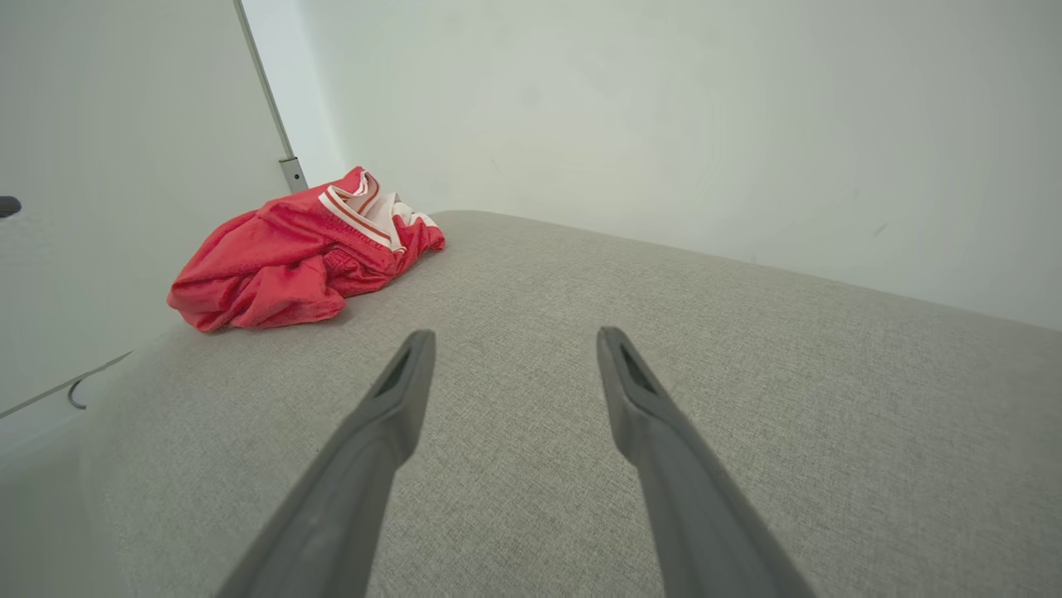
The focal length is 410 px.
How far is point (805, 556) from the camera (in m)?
0.155
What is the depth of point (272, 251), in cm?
35.9
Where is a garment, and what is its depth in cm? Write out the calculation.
Location: (290, 257)
Opposite edges: (181, 315), (410, 208)
Size in pixels = sqrt((410 - 181)^2 + (315 - 208)^2) = 253 px
Actual size ≈ 23.8 cm
Depth = focal length * actual size / size in pixels = 410 * 23.8 / 253 = 38.6 cm
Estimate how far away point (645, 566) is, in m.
0.163
